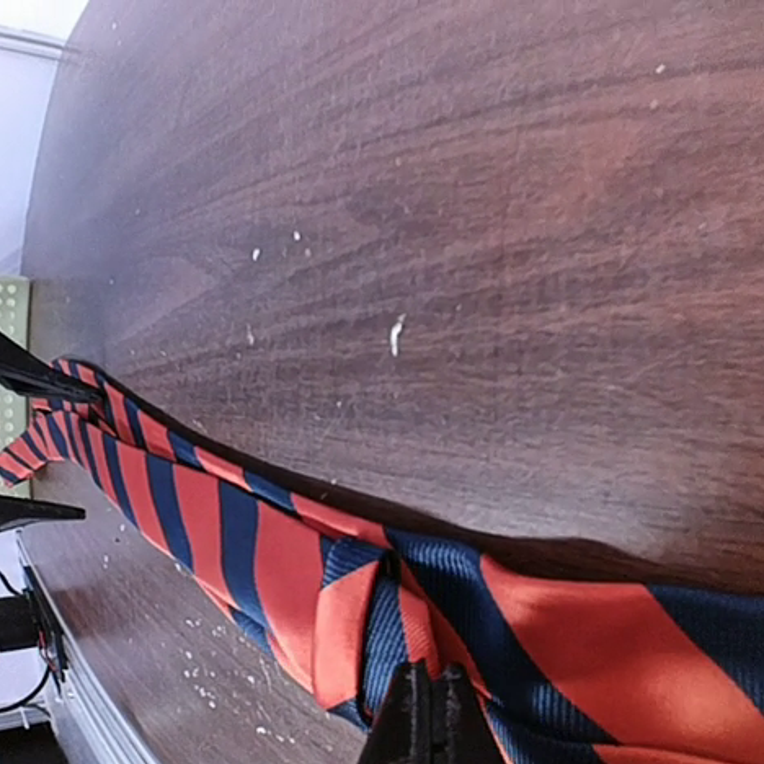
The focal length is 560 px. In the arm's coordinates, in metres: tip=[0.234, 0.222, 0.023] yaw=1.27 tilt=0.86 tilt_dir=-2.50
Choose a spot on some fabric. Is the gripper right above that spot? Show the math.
Fabric: pixel (608, 681)
Going straight down, the gripper lands at: (484, 658)
Gap right in the picture ≈ 0.030 m
Gap up in the picture ≈ 0.004 m
Picture right, in the arm's axes = (cos(yaw), sin(yaw)) = (cos(1.27), sin(1.27)) = (0.296, 0.955)
Picture up, in the arm's axes = (-sin(yaw), cos(yaw)) = (-0.955, 0.296)
Move = gap right × picture right + gap up × picture up = 0.030 × (0.296, 0.955) + 0.004 × (-0.955, 0.296) = (0.005, 0.030) m
New position = tip + move = (0.234, 0.222) + (0.005, 0.030) = (0.239, 0.252) m
Length of the move = √(0.005² + 0.030²) = 0.030 m
Lined up (within 0.02 m)? 0.030 ≥ 0.02, so no
